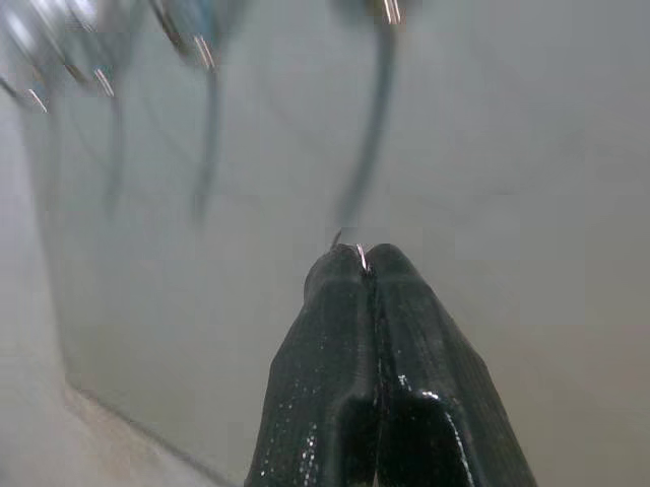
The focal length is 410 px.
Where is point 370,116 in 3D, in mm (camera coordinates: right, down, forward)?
(10, -29, 95)

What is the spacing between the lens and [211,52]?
11.6cm

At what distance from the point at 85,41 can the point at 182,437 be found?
158 mm

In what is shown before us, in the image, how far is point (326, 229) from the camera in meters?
0.11

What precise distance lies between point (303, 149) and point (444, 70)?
39 millimetres

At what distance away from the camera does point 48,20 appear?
0.16 metres

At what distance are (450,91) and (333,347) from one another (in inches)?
2.30

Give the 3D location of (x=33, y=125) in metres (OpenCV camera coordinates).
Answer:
(-0.132, -0.052, 0.186)

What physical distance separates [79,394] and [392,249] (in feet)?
0.70

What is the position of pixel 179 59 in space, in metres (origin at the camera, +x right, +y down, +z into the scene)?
(-0.044, -0.055, 0.124)

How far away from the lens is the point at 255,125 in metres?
0.11

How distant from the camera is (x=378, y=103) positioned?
94mm

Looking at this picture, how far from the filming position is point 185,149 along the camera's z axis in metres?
0.13

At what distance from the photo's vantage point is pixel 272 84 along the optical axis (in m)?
0.11

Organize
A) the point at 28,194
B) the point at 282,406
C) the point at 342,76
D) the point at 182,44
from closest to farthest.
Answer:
1. the point at 282,406
2. the point at 342,76
3. the point at 182,44
4. the point at 28,194

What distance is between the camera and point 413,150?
0.09 m

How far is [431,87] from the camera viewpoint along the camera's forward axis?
0.09 m

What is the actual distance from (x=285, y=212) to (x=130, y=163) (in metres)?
0.07

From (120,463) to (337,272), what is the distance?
0.662 feet

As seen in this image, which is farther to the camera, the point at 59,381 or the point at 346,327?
the point at 59,381

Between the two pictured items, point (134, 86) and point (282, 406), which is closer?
point (282, 406)

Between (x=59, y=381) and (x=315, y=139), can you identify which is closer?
(x=315, y=139)

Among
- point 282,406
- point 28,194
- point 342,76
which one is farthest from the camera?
point 28,194
